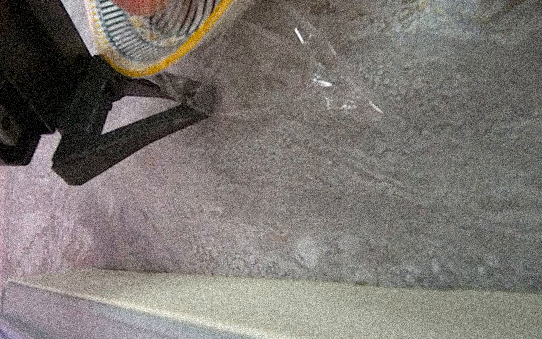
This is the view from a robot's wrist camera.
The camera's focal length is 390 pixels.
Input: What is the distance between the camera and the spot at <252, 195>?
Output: About 16.7 centimetres.
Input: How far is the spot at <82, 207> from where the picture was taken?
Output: About 31.4 centimetres.
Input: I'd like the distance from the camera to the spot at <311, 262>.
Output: About 14.6 centimetres.
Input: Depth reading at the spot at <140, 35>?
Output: About 16.5 centimetres.
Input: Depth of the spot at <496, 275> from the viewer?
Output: About 10.6 centimetres.
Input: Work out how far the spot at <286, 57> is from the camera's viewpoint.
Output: About 15.5 centimetres.
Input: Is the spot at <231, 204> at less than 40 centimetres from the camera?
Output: Yes.
